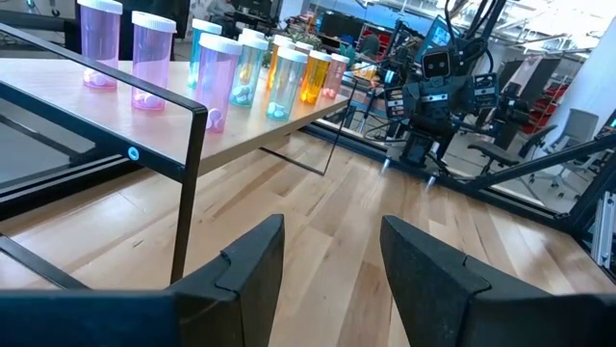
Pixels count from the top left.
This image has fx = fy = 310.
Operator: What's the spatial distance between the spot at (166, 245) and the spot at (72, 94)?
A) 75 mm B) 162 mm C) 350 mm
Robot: B
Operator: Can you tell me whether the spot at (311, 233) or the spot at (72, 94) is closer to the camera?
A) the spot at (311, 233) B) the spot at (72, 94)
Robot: B
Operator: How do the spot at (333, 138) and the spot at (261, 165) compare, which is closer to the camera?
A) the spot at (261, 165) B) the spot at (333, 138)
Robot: A
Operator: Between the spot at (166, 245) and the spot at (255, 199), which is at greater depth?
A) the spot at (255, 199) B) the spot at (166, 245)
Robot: A
